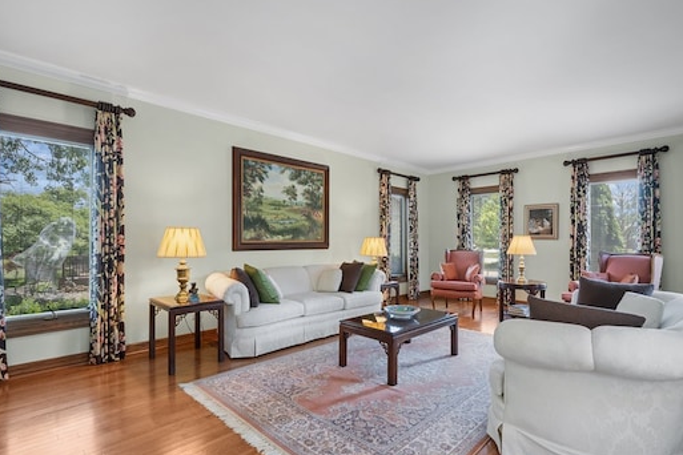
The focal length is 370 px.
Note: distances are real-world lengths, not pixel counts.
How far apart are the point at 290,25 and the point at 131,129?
94.6 inches

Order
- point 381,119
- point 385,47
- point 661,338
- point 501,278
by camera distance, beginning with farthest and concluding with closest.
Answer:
point 501,278 > point 381,119 > point 385,47 > point 661,338

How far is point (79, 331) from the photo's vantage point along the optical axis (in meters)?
3.81

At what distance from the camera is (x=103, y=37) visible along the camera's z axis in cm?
314

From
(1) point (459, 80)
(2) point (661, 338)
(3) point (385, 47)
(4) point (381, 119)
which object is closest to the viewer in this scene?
(2) point (661, 338)

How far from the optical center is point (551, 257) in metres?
6.43

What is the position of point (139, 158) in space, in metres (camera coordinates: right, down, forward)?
(-2.26, -0.76, 4.25)

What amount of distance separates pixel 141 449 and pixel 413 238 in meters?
6.23

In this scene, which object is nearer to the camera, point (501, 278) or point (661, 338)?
point (661, 338)

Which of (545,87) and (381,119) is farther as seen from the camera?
(381,119)

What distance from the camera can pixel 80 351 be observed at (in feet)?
12.5

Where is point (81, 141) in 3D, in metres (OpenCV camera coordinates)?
(-2.66, -0.87, 3.92)

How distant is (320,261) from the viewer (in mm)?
6123

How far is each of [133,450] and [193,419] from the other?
431mm

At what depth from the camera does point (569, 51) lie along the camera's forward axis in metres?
3.12

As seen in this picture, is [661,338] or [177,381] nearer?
[661,338]

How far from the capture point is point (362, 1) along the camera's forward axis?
256 cm

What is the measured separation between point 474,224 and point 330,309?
4.32m

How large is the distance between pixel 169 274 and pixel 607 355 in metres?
4.34

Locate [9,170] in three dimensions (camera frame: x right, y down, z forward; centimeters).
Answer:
(-313, -53, 363)

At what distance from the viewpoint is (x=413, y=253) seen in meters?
7.68

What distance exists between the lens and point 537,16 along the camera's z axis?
8.69 feet

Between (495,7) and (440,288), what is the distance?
4589mm
